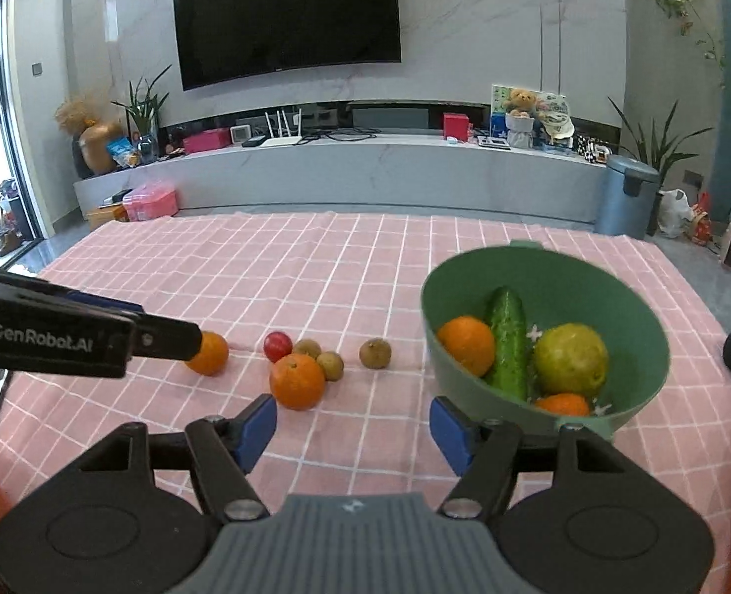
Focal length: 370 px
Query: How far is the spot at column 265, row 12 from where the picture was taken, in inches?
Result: 55.4 inches
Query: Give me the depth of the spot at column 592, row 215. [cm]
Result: 155.4 centimetres
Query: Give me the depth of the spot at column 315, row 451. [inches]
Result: 9.7 inches
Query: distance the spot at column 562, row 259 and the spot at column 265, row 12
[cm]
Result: 190.4 centimetres
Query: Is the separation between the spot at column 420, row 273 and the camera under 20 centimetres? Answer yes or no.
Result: no
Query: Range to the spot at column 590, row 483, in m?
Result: 0.057 metres
